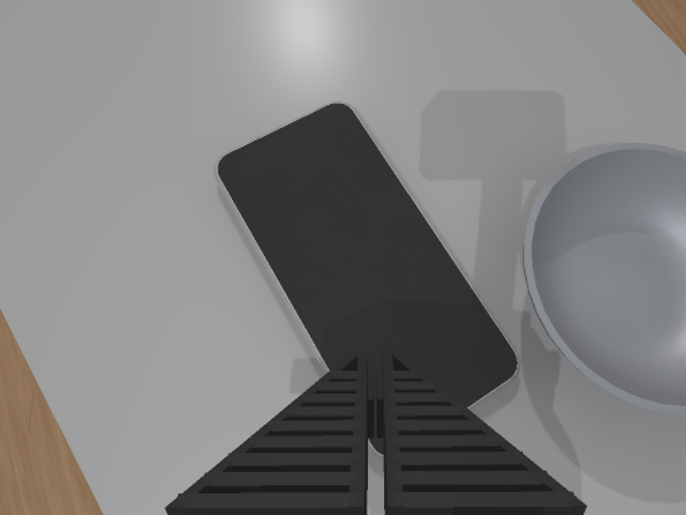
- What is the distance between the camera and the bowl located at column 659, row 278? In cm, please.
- 18.9 cm
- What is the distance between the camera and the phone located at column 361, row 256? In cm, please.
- 18.8 cm
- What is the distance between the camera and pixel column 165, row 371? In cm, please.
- 18.5 cm
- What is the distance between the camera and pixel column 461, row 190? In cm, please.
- 20.5 cm
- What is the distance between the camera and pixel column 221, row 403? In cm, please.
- 18.1 cm
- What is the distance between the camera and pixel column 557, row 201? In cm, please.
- 18.4 cm
